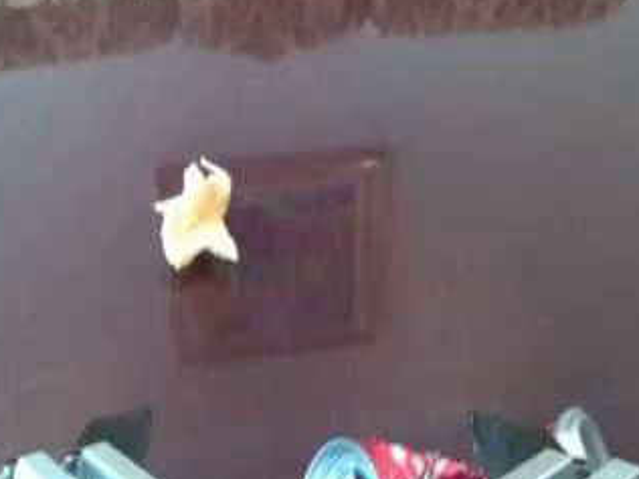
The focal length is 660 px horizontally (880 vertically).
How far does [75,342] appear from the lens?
34.7cm

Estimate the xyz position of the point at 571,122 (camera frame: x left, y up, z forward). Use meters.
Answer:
(-0.193, 0.069, 0.520)

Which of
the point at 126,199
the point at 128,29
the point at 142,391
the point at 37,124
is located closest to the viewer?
the point at 142,391

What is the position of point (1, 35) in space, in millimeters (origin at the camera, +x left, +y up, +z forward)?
(322, 155, 636)

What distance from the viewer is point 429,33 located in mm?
645

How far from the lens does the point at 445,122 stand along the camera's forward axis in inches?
20.44

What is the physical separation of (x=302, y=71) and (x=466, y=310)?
271mm

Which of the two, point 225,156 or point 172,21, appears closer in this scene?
point 225,156

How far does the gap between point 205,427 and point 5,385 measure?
10.8cm

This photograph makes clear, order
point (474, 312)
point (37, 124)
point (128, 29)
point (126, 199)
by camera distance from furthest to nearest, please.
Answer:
point (128, 29), point (37, 124), point (126, 199), point (474, 312)

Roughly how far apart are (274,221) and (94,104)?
209mm

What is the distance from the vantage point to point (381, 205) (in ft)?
1.447

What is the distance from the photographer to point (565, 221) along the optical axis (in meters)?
0.430

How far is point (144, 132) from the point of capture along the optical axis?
0.505 meters

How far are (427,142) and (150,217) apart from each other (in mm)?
209

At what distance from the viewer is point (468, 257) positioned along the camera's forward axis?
0.404m

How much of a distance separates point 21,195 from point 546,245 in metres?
0.349

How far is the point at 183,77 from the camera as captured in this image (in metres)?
0.571

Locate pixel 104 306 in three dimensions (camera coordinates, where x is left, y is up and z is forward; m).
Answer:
(0.123, -0.028, 0.367)

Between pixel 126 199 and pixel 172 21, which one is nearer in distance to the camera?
pixel 126 199

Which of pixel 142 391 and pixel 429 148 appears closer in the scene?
pixel 142 391

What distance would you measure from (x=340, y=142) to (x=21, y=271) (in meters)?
0.236

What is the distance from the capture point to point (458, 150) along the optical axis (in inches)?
19.28
